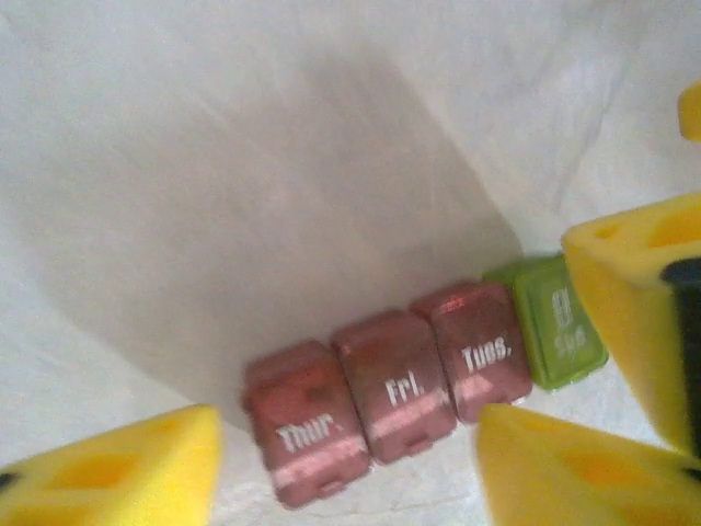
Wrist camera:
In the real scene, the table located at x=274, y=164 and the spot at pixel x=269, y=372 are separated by 6.1 centimetres, point to point.
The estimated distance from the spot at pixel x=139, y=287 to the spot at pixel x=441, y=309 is 8.8 centimetres.
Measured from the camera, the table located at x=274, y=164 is 13.0 centimetres away.
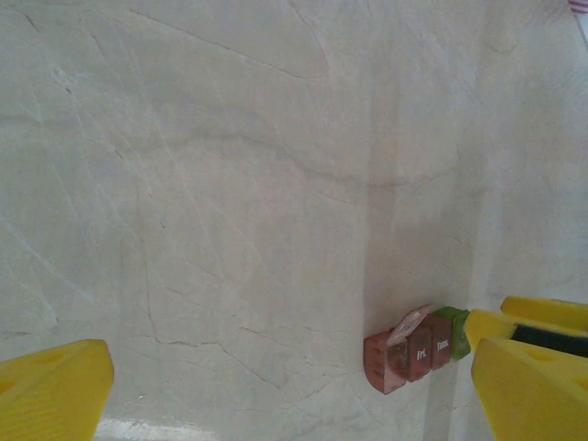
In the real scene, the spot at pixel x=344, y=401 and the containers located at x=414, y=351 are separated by 6.6 centimetres, point to point.
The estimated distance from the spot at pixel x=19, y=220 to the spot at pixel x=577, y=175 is 60.6 centimetres.
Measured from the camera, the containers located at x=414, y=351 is 27.7 centimetres away.
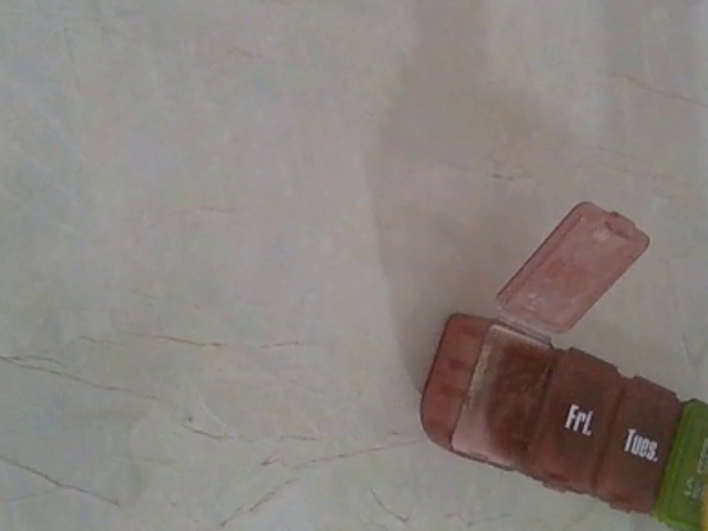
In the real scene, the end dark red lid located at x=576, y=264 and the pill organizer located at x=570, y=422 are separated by 5.0 centimetres, point to point.
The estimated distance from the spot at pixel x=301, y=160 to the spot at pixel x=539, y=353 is 8.7 centimetres.
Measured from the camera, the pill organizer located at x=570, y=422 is 21.2 centimetres away.
